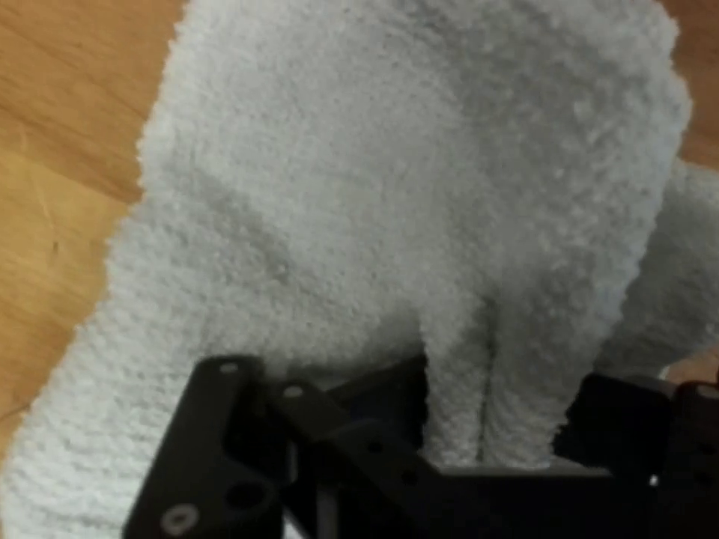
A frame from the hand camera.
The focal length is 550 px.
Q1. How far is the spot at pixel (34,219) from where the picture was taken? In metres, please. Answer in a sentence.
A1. The distance between the lens and the spot at pixel (34,219) is 0.145 m.

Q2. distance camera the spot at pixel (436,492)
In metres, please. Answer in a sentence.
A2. From the lens, the spot at pixel (436,492) is about 0.080 m away.

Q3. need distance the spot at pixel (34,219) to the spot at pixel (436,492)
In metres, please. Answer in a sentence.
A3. The actual distance between the spot at pixel (34,219) and the spot at pixel (436,492) is close to 0.125 m.

